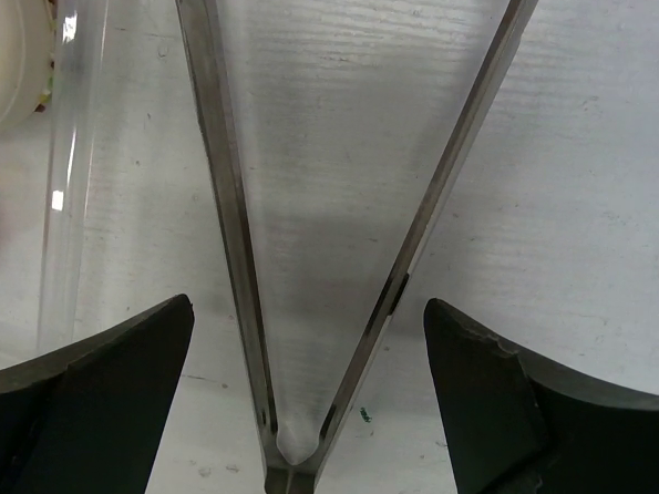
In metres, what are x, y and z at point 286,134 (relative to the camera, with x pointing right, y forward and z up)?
(-0.015, 0.147, 0.038)

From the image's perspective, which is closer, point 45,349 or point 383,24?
point 383,24

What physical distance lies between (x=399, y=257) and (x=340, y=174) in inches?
1.44

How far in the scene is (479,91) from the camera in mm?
135

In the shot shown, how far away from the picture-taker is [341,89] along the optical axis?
0.140 meters

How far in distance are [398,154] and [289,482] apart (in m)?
0.153

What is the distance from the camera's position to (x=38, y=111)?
0.471 ft

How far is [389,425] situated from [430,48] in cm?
14.6

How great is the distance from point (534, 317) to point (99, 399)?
5.57 inches

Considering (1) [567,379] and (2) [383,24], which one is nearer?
(1) [567,379]

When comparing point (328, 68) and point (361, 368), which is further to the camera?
point (361, 368)

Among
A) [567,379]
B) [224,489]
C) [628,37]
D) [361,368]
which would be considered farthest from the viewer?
[224,489]

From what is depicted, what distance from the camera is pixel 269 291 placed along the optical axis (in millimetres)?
169

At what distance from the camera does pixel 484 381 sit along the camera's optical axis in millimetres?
96

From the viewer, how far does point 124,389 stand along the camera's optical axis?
0.332ft

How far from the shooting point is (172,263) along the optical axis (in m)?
0.170

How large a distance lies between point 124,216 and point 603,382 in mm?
160

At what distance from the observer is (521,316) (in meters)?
0.159

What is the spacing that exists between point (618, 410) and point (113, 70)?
0.165 metres

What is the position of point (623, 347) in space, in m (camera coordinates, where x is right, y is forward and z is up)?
(0.108, 0.158, -0.037)

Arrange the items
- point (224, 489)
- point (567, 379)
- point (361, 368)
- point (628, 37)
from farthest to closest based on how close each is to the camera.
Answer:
1. point (224, 489)
2. point (361, 368)
3. point (628, 37)
4. point (567, 379)

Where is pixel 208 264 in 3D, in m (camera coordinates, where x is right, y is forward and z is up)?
(-0.047, 0.168, -0.007)

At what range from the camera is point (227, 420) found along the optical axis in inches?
7.67
